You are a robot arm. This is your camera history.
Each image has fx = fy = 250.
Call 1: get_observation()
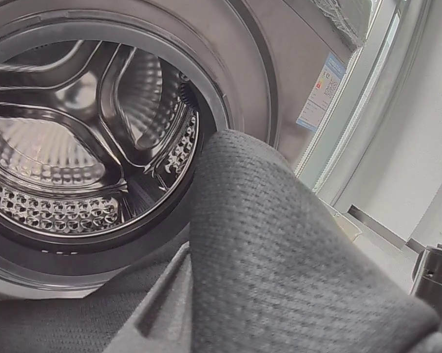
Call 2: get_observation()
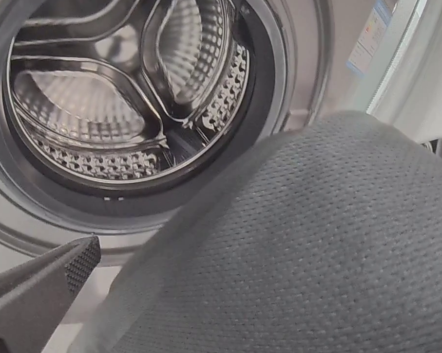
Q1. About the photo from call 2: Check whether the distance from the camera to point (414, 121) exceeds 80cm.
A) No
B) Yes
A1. B)

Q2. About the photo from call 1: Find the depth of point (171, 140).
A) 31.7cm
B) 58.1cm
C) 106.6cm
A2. B)

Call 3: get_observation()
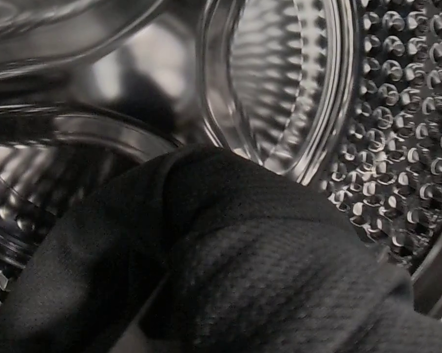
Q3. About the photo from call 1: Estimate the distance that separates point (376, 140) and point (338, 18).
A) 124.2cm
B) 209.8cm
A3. B)

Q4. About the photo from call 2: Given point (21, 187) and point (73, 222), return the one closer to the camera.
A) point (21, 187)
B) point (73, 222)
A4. A)

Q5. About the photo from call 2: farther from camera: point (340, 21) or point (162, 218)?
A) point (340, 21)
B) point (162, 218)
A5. B)

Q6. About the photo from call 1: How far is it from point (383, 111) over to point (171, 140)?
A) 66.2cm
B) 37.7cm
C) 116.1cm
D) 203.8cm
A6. D)

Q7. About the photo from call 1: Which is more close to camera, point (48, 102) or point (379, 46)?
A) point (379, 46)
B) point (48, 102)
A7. B)

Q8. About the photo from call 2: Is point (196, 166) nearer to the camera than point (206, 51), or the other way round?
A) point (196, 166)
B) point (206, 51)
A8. A)

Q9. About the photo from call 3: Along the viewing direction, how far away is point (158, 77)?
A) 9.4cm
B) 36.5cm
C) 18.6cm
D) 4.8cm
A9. C)

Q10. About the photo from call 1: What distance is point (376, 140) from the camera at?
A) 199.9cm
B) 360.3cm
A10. A)

